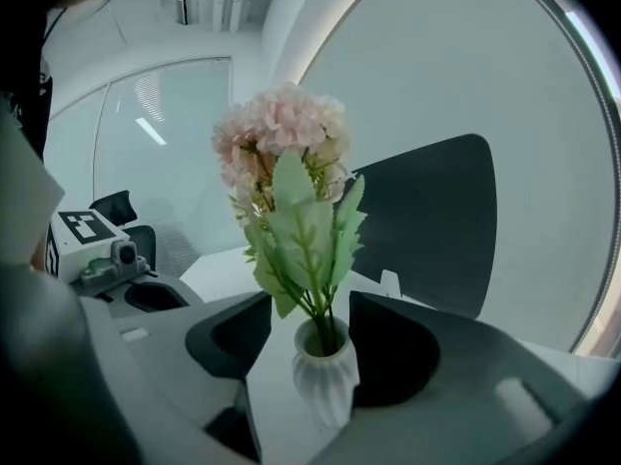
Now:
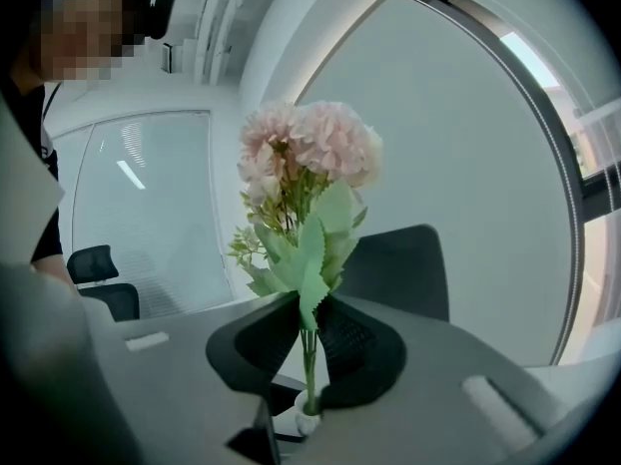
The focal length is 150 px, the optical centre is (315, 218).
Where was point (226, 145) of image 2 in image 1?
[247, 91]
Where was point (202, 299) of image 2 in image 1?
[218, 244]
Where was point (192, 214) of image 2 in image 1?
[211, 159]
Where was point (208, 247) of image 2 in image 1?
[226, 193]
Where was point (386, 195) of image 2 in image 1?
[423, 133]
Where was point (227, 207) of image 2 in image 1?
hidden
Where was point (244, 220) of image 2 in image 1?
hidden
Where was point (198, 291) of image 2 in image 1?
[214, 236]
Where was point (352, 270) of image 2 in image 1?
[380, 202]
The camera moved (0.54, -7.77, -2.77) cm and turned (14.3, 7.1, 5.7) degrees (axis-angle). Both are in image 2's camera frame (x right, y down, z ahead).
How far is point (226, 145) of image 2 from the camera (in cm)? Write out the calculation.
In image 1: (247, 91)
Lens distortion: too large to triangulate
Depth by eye ≈ 104.3 cm
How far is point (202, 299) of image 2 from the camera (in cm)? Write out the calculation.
In image 1: (218, 244)
Lens distortion: too large to triangulate
Depth by eye ≈ 75.9 cm
